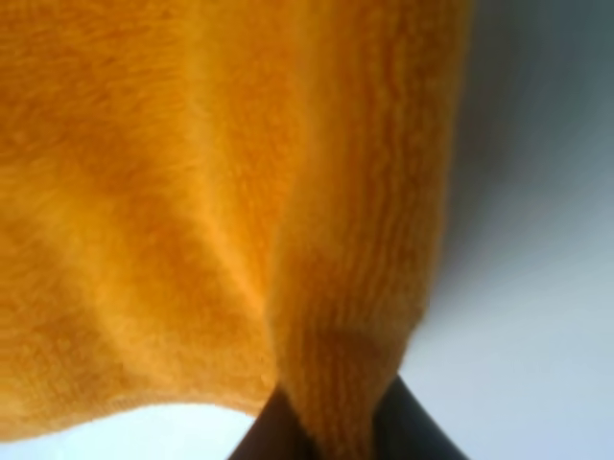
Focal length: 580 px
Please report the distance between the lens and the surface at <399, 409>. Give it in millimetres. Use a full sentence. The depth of the surface at <399, 409> is 94 millimeters.
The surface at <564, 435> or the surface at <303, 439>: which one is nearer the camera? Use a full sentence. In the depth comparison of the surface at <564, 435> and the surface at <303, 439>, the closer one is the surface at <303, 439>.
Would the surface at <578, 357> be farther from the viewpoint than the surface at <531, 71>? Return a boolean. True
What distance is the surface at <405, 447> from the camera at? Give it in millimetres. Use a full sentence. Relative to the camera, the surface at <405, 447> sits at a depth of 84 millimeters.
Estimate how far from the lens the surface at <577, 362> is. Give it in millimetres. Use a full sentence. The surface at <577, 362> is at a depth of 133 millimeters.
